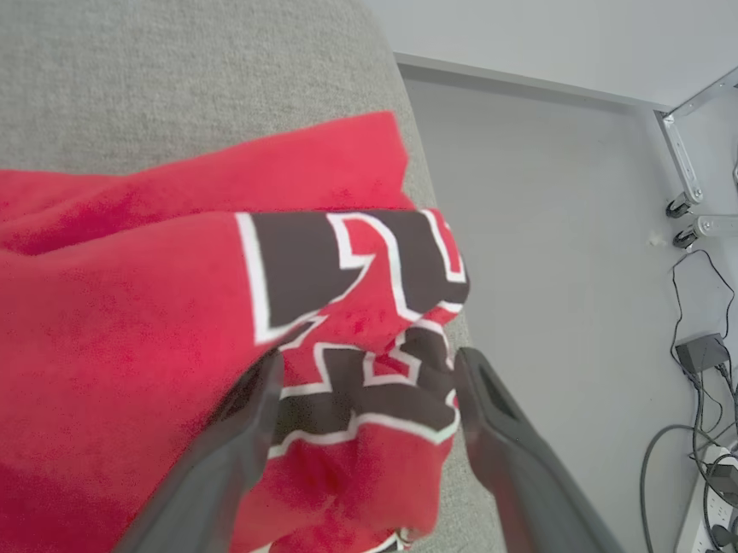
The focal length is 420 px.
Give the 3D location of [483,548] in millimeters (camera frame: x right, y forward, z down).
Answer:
(51, 182, 120)

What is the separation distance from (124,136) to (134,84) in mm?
32

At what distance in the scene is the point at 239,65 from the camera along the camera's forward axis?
0.23m

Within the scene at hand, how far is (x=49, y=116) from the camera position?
0.557 ft

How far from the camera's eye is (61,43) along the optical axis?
18.6 cm

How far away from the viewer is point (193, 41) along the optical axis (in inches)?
8.66

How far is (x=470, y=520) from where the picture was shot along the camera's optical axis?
0.18m

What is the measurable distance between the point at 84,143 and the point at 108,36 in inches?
2.61

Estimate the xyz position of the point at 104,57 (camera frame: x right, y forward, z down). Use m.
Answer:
(-0.123, 0.193, -0.102)

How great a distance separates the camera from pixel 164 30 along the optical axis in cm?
21.5

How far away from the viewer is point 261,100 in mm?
223

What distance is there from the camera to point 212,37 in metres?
0.23

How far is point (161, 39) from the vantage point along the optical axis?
0.695ft

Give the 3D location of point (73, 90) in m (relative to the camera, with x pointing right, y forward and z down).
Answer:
(-0.128, 0.179, -0.081)
